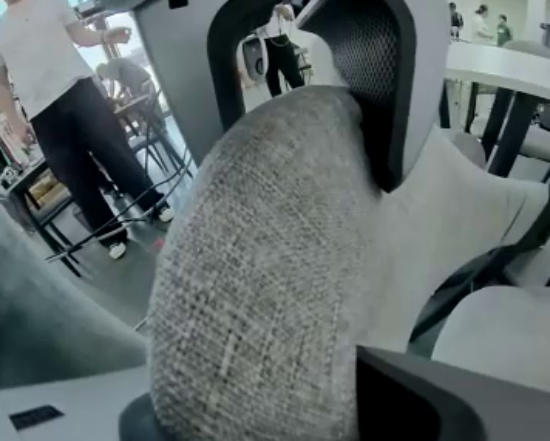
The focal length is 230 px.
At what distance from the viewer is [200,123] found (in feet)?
0.30

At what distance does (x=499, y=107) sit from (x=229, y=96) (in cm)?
92.1

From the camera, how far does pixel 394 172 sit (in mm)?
104

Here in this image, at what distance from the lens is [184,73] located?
8.1cm

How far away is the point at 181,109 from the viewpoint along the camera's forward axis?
0.289 ft

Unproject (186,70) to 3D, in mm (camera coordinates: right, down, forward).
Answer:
(-35, -58, 81)

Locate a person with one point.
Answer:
(42, 47)

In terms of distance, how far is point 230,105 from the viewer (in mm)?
93

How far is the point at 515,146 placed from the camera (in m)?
0.34

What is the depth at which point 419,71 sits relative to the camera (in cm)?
8.4

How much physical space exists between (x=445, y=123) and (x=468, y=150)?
221mm

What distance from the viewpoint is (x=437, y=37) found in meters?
0.08

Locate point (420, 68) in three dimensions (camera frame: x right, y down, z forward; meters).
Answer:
(0.064, -0.070, 0.083)

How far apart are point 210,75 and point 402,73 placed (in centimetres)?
8.2
